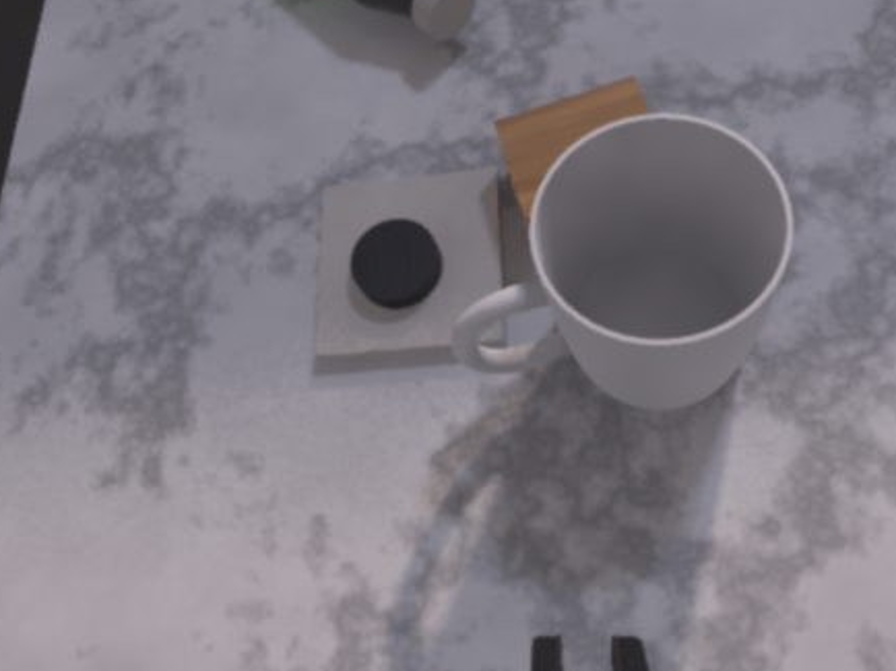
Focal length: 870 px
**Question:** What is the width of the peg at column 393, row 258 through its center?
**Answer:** Approx. 1.6 inches.

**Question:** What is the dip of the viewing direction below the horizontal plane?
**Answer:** Approx. 66°.

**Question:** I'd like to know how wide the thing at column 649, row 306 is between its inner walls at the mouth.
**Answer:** Approx. 3.2 inches.

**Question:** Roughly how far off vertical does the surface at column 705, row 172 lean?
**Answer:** Approx. 1°.

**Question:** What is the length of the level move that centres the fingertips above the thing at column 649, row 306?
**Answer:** Approx. 5.3 inches.

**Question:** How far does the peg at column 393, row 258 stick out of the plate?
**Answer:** Approx. 0.4 inches.

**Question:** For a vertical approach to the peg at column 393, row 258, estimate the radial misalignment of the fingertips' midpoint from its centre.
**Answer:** Approx. 7.4 inches.

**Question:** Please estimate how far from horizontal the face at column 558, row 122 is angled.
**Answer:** Approx. 0°.

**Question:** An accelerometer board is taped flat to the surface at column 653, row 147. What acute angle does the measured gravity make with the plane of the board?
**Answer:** Approx. 1°.

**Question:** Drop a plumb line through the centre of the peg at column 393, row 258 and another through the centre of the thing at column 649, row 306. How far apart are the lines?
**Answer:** Approx. 4.6 inches.

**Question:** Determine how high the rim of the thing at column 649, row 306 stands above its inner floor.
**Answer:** Approx. 3.6 inches.

